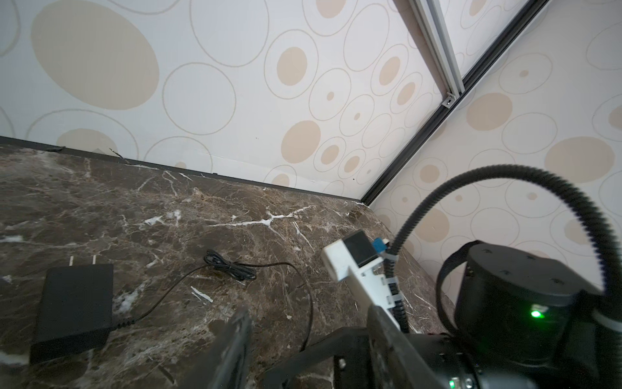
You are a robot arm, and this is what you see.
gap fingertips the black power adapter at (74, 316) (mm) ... 160
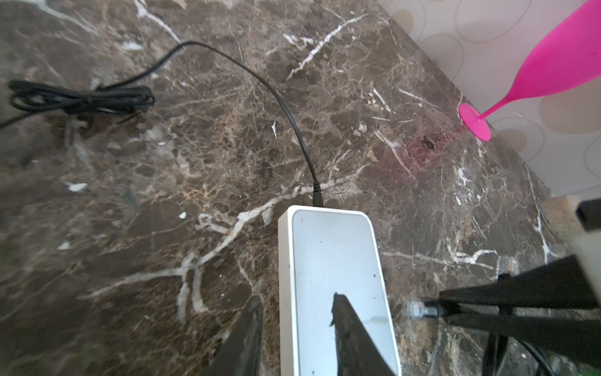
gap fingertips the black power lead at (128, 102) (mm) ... 161
